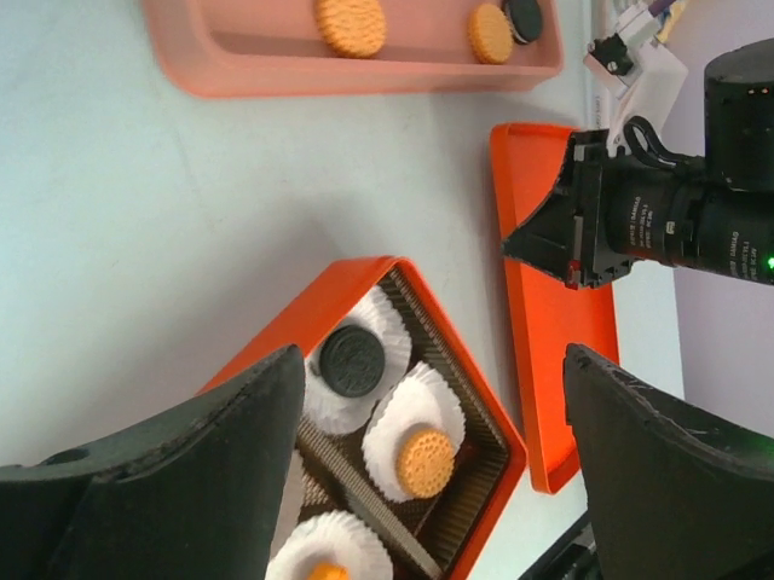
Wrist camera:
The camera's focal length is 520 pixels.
The orange box located at [561, 317] would fall on which page of a book spread, right or left, if the image is printed mirrored? Answer: Left
Sweeping your eyes across from the right edge, would the orange box located at [561, 317] be seen before or after the midpoint? Answer: Before
